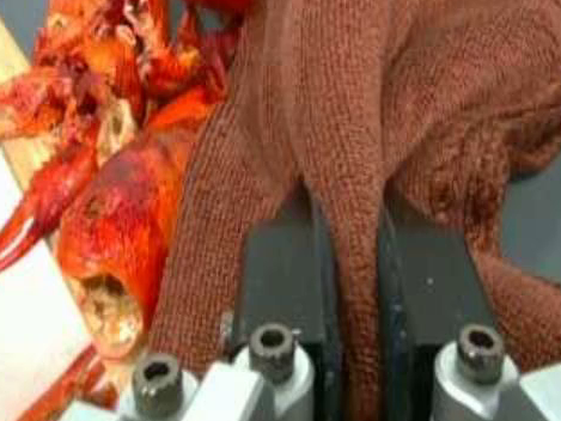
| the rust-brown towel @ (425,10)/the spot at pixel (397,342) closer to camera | The spot at pixel (397,342) |
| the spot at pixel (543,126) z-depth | 16.5 cm |
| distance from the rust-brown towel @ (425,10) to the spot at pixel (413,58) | 1.0 cm |
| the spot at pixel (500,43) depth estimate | 15.7 cm |
